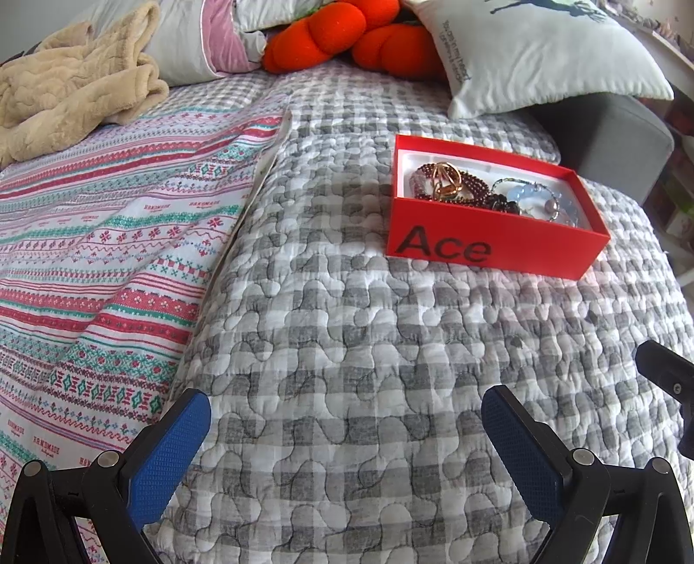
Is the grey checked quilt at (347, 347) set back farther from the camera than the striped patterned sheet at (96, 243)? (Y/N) N
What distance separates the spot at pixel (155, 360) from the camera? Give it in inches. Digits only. 9.6
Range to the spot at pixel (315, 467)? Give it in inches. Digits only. 6.0
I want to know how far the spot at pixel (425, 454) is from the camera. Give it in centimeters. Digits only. 15.7
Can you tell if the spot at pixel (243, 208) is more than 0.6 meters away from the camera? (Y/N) N
